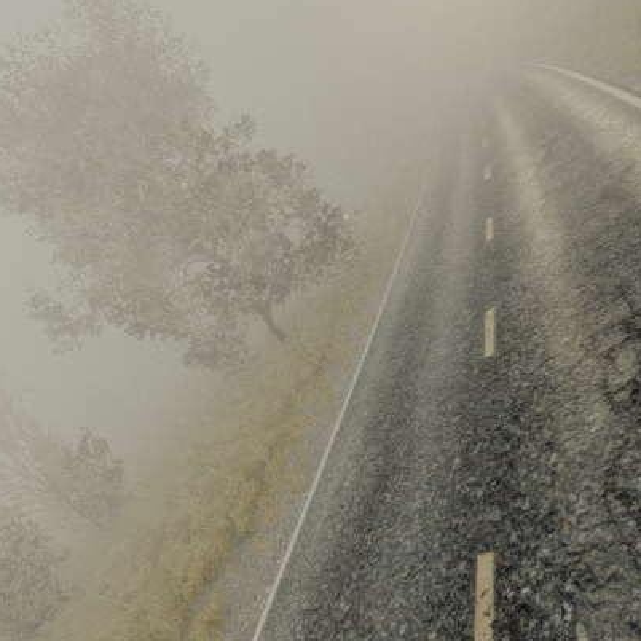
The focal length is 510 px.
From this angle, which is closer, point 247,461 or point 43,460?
point 247,461

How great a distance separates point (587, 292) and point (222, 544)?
751cm

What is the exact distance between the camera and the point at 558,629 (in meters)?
3.60

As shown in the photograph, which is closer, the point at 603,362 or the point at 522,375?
the point at 603,362

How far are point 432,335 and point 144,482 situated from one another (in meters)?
17.7

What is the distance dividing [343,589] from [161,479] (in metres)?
16.1

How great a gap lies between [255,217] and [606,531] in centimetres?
1422

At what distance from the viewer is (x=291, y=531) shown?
835cm

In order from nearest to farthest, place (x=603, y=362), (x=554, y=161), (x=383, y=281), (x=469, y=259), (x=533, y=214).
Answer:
1. (x=603, y=362)
2. (x=533, y=214)
3. (x=469, y=259)
4. (x=554, y=161)
5. (x=383, y=281)

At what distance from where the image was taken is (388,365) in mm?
10506

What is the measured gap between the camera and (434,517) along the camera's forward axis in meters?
5.57

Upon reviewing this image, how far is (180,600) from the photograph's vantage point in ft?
29.5

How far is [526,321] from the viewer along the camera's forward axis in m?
7.59

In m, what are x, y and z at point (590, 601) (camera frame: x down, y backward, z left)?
(2.02, -3.61, -1.92)

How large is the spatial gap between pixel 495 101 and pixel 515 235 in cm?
2371

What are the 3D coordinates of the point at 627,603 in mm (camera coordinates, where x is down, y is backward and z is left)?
(1925, -3431, -2066)

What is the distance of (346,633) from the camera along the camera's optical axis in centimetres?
511

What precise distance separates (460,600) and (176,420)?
25998 millimetres

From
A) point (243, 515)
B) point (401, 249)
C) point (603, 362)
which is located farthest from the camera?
point (401, 249)

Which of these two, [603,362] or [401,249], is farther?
[401,249]

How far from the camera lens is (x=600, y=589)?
3638mm

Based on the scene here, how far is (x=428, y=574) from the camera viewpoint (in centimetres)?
493

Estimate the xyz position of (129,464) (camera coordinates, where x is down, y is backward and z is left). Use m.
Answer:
(8.87, -29.84, 11.69)
